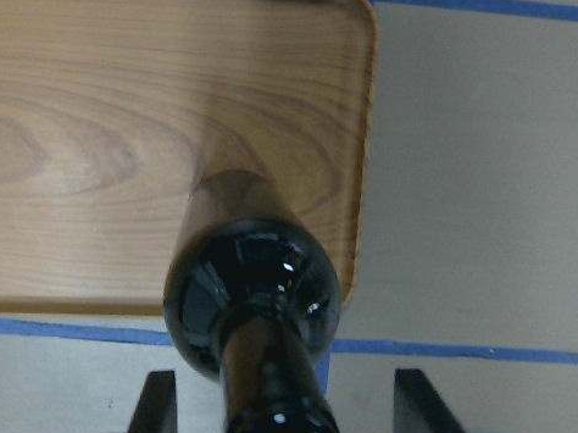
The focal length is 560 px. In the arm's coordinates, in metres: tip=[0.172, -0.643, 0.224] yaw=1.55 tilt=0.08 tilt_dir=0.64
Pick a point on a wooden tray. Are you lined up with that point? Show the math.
Wooden tray: pixel (56, 103)
Spot straight below the gripper: (283, 398)
Gap right in the image ≈ -0.117 m
Gap up in the image ≈ 0.083 m
Image right, in the arm's axes = (cos(yaw), sin(yaw)) = (cos(1.55), sin(1.55)) = (0.021, 1.000)
Image up, in the arm's axes = (-sin(yaw), cos(yaw)) = (-1.000, 0.021)
Move = gap right * image right + gap up * image up = -0.117 * (0.021, 1.000) + 0.083 * (-1.000, 0.021) = (-0.085, -0.115) m
Target = tip + move = (0.172, -0.643) + (-0.085, -0.115) = (0.087, -0.758) m
Distance to move = sqrt((-0.085)^2 + (-0.115)^2) = 0.143 m
Lined up (within 0.02 m)? 0.143 >= 0.02, so no
